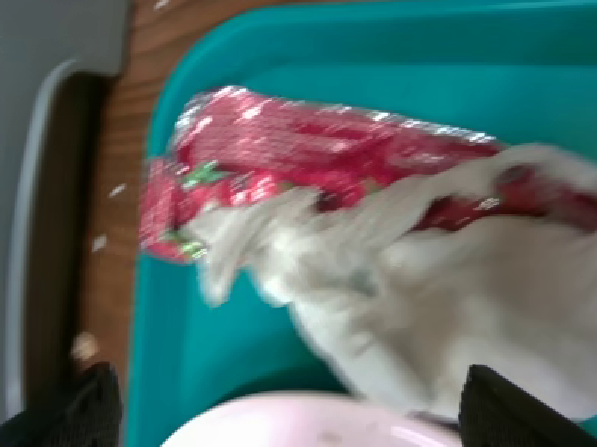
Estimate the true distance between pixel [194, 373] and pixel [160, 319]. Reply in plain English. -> The distance of pixel [194, 373] from pixel [160, 319] is about 2.5 cm.
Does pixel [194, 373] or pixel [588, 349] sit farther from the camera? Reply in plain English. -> Measured from the camera, the farther of pixel [194, 373] and pixel [588, 349] is pixel [194, 373].
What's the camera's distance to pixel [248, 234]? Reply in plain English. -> The camera's distance to pixel [248, 234] comes out to 11.8 cm.
